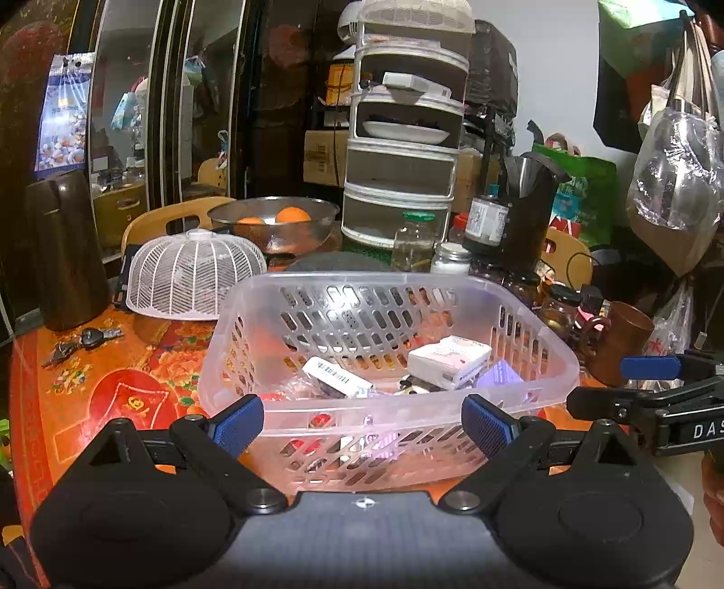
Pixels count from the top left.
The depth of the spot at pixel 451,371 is 26 centimetres.
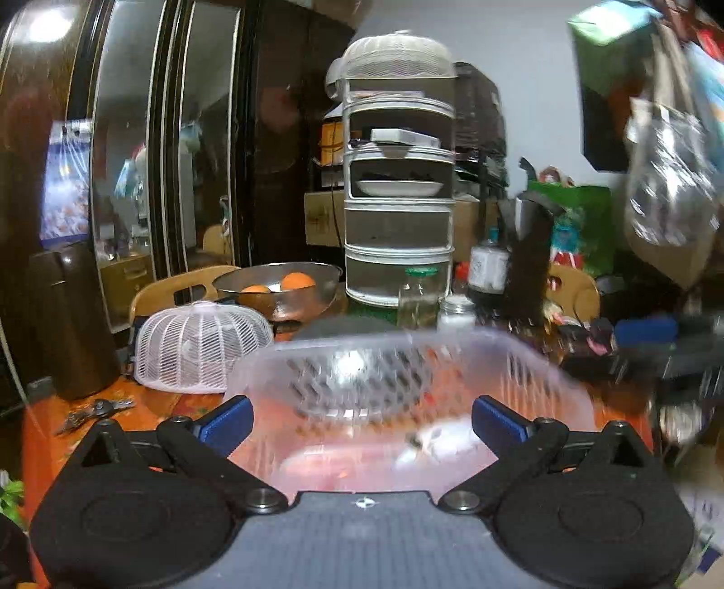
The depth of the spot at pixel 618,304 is 77 centimetres.
